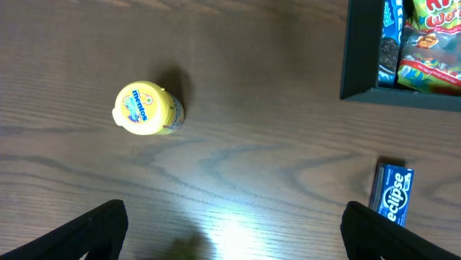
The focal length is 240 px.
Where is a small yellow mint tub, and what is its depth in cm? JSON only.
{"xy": [148, 112], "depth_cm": 23.6}
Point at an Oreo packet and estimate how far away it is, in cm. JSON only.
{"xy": [392, 21], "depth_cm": 28.0}
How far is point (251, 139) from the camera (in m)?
0.33
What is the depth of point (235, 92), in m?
0.33
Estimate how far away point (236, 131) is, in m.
0.33
